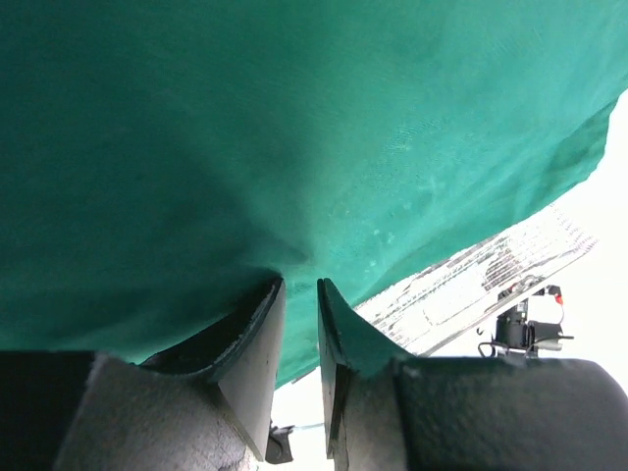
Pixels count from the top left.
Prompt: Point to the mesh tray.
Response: not visible

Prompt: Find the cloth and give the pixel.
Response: [294, 118]

